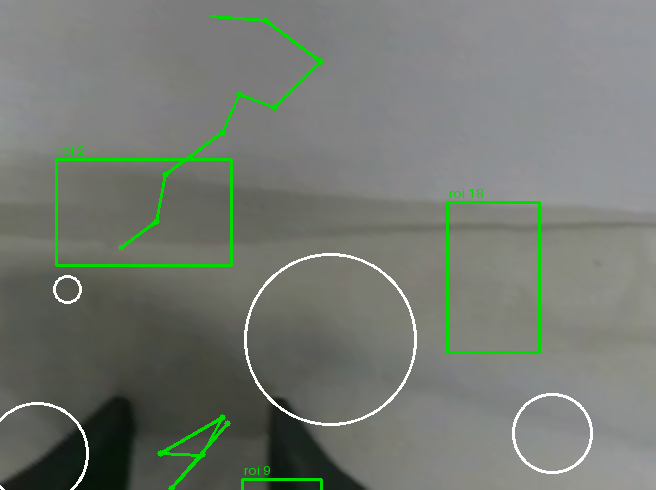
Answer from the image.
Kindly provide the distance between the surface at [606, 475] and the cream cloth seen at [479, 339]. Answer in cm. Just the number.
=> 5.0
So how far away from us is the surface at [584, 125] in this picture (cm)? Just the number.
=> 16.7
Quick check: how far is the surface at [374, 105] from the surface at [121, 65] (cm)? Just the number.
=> 4.8
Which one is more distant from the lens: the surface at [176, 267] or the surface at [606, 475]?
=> surface at [606, 475]
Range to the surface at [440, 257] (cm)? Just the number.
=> 15.8
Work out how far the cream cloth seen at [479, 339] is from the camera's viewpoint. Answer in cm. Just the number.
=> 16.4
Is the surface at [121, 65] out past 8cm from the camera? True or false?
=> true
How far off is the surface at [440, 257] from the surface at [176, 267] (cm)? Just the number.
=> 5.3
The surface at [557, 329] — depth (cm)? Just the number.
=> 16.9
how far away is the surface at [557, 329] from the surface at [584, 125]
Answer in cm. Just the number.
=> 4.2
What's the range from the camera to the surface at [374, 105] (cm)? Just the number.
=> 15.1
